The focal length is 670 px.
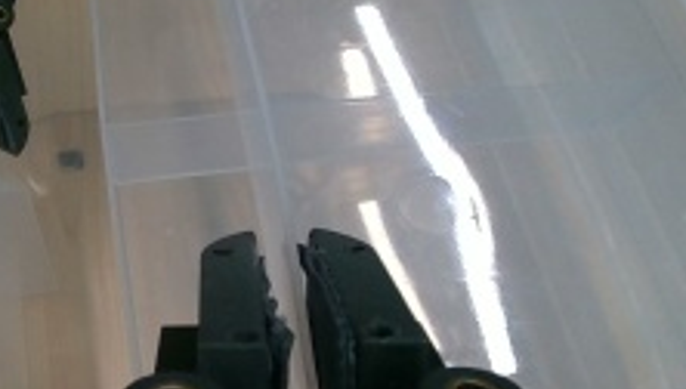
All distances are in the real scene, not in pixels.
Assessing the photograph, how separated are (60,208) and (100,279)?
4.0 cm

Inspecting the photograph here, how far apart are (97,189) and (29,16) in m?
0.08

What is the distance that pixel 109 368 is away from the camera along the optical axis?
0.867 ft

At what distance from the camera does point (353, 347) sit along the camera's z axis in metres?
0.08

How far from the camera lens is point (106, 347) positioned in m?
0.27

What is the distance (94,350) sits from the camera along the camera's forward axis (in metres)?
0.27

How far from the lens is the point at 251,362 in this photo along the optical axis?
0.245 ft

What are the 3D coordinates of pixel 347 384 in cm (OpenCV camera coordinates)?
(0.0, 2.2, 7.8)

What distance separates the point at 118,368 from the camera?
265 millimetres

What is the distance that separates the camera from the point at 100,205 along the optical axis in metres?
0.30

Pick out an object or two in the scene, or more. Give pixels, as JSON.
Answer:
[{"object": "clear floor", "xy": [502, 180]}]

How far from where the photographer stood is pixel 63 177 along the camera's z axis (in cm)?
29.8

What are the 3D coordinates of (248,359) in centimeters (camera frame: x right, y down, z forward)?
(-1.1, 1.9, 7.5)
